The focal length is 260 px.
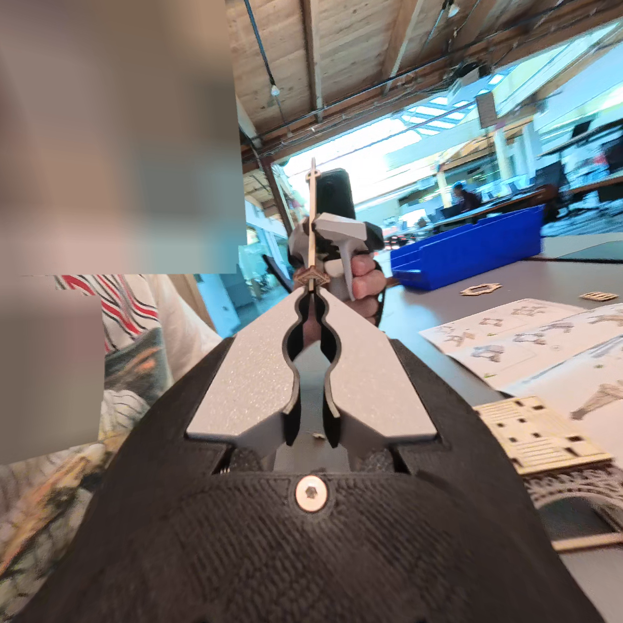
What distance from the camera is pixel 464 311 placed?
16.19 inches

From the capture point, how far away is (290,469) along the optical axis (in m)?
0.218

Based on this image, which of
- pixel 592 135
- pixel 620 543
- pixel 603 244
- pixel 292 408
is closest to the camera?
pixel 292 408

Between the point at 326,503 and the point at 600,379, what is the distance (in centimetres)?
21.9

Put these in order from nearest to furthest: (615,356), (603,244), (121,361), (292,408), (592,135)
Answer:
1. (292,408)
2. (615,356)
3. (121,361)
4. (603,244)
5. (592,135)

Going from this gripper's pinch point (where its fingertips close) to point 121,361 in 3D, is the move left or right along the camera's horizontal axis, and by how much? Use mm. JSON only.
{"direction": "left", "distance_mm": 189}

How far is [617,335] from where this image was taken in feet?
0.698

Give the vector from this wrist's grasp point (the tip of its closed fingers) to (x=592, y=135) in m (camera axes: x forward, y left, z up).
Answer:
(3.565, -4.003, 2.485)

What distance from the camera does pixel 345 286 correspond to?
9.37 inches

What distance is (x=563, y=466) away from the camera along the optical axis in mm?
114

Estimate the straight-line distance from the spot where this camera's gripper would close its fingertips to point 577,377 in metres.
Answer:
0.194

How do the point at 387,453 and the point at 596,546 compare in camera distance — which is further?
the point at 596,546

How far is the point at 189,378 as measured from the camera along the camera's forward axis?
78mm

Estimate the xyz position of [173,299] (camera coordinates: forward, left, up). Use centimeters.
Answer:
(38.5, 20.3, 1.7)

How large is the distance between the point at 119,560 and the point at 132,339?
11.21 inches

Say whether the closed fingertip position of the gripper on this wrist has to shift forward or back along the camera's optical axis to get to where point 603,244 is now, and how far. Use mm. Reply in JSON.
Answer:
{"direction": "forward", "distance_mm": 346}

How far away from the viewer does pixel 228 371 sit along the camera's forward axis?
81 millimetres

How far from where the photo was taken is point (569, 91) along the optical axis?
4894 mm

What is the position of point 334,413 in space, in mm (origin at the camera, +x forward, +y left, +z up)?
(70, -6, -28)

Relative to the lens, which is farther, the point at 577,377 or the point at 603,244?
the point at 603,244

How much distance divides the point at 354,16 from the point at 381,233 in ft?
15.153

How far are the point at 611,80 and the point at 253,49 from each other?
5956 millimetres

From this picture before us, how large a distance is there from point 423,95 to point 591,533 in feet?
20.874

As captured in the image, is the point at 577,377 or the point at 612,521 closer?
the point at 612,521

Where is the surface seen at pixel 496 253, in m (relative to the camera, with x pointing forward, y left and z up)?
(0.578, -0.408, 0.127)

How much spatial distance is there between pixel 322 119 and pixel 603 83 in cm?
486.4

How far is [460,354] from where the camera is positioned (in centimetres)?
28.9
